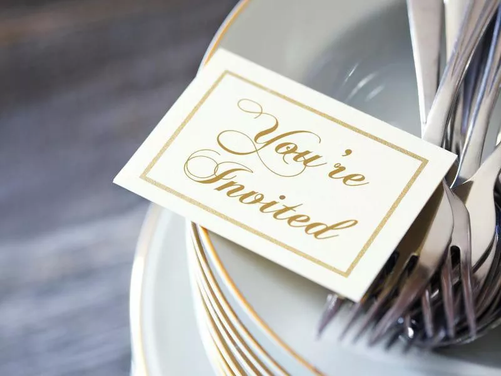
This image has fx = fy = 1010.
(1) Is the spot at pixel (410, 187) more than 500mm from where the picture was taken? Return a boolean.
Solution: false
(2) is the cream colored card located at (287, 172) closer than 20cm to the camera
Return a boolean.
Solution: false
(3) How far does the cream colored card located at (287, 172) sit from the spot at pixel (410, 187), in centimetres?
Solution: 3.7cm
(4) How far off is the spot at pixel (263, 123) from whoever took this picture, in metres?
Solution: 0.315m
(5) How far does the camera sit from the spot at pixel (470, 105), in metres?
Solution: 0.343m
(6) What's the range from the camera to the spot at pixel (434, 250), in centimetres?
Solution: 28.4cm
